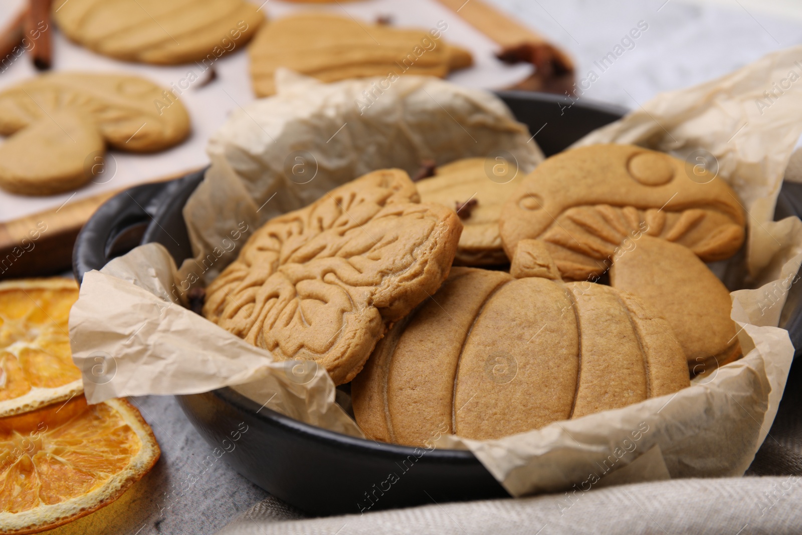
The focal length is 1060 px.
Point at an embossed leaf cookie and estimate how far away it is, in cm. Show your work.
Pixel: (338, 273)
Edge pixels: (224, 328), (453, 212)
Apparent size = √((453 − 224)² + (328 − 212)²) = 257 px
Real size ≈ 5.1 cm
Distance from the camera = focal length × real size / apparent size = 1060 × 5.1 / 257 = 21.0 cm
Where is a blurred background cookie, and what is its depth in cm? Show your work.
Pixel: (348, 51)
Edge pixels: (248, 49), (470, 54)
Apparent size = √((470 − 248)² + (54 − 49)²) = 222 px
Real size ≈ 7.1 cm
Distance from the camera = focal length × real size / apparent size = 1060 × 7.1 / 222 = 33.9 cm
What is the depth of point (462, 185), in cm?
25.0
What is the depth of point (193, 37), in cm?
36.0
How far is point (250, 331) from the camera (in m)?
0.21
